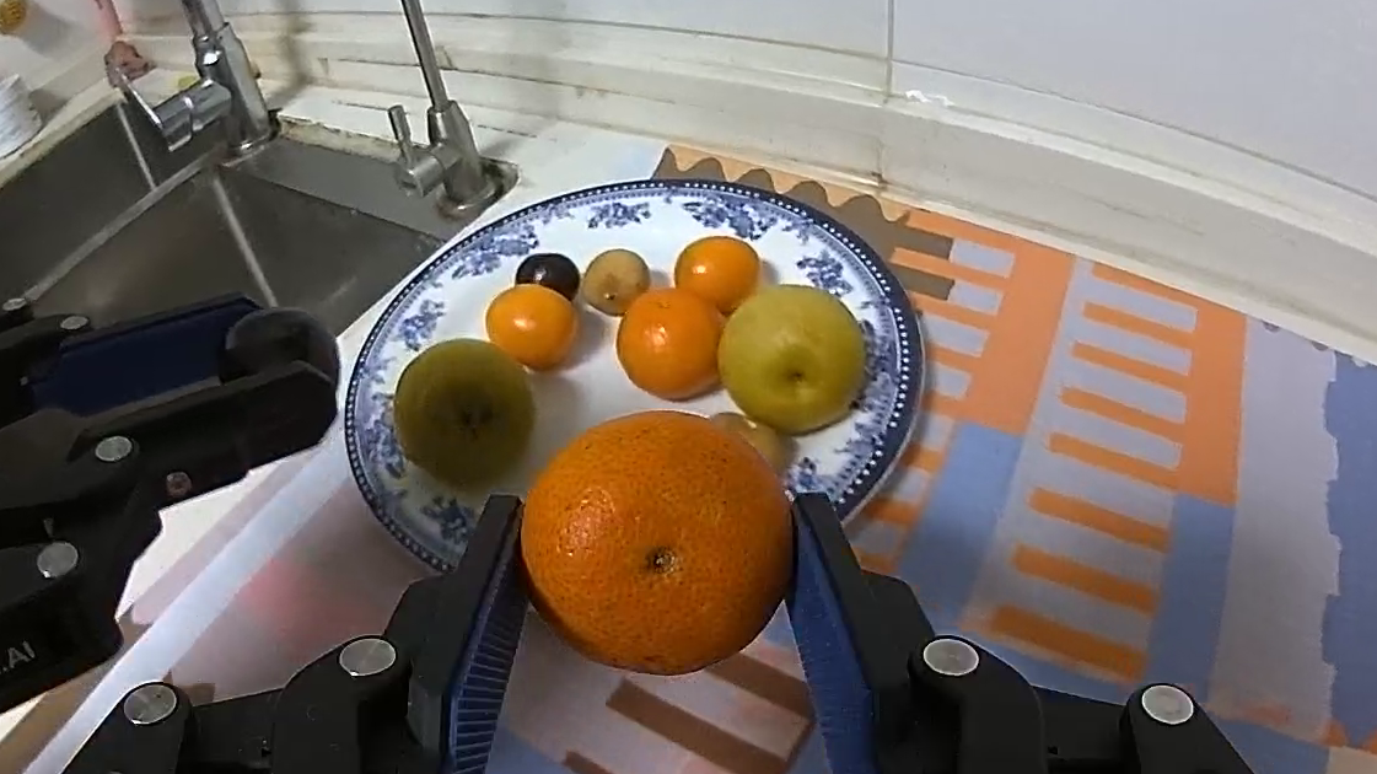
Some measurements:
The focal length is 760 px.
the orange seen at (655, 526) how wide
Approximately 3.9 centimetres.
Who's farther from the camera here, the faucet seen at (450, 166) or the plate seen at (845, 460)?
The faucet.
